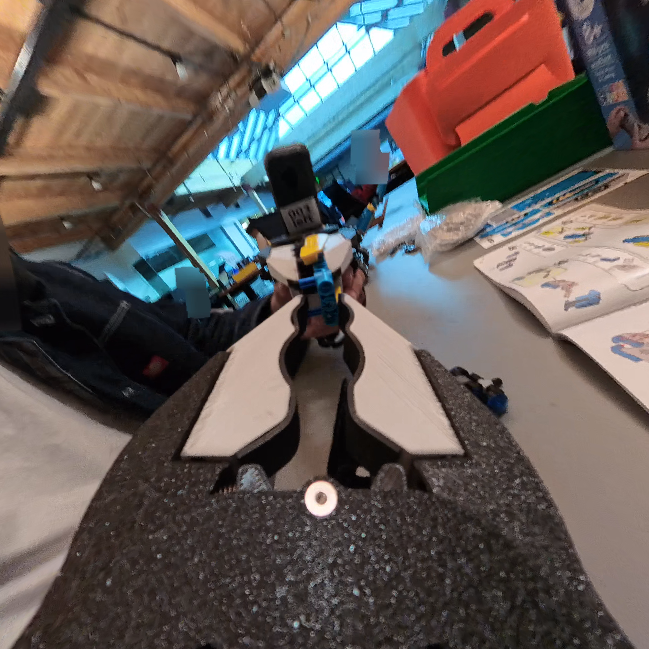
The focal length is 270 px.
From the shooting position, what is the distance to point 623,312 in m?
0.166

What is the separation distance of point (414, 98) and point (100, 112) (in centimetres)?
466.2

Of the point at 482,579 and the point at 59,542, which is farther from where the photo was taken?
the point at 59,542

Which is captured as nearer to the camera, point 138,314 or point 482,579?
point 482,579

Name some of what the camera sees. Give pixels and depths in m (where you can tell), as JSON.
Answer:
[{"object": "green bin", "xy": [516, 154], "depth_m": 0.434}, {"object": "handle", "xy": [491, 18]}]

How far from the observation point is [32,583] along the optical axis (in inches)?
9.81

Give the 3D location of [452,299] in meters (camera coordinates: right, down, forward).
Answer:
(0.147, -0.029, 0.313)

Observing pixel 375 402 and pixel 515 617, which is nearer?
pixel 515 617

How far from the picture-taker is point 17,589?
243 mm

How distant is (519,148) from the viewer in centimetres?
42.9

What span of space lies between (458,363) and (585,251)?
137 mm

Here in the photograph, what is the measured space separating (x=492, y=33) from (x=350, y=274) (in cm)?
65.4

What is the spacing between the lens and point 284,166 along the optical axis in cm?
26.1

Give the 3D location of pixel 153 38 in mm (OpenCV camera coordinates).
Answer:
(-1949, -3263, 3105)

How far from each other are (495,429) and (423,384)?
0.020m

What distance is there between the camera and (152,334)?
0.400 meters

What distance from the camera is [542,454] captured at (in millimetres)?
142

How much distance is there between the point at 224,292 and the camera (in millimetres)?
3626
